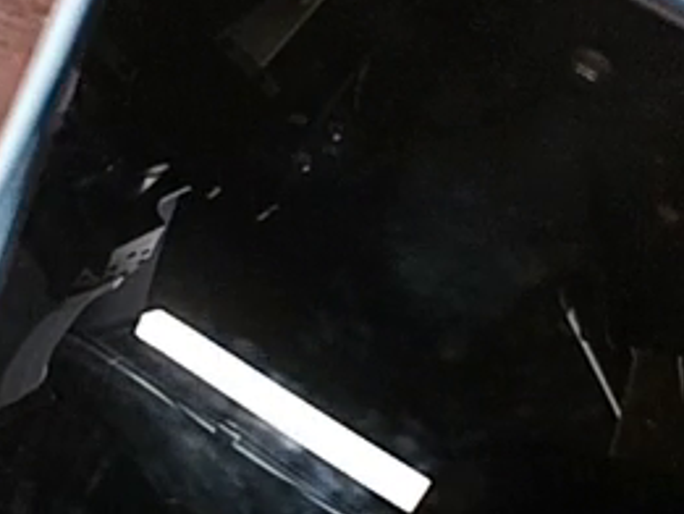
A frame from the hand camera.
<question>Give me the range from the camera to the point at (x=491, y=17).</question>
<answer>about 2.8 inches</answer>
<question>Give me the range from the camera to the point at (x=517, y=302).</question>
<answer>about 2.9 inches</answer>
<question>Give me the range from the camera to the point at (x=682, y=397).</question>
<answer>about 2.7 inches</answer>
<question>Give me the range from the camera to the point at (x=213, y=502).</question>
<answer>about 3.3 inches</answer>
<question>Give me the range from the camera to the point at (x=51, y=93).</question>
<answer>about 3.4 inches</answer>
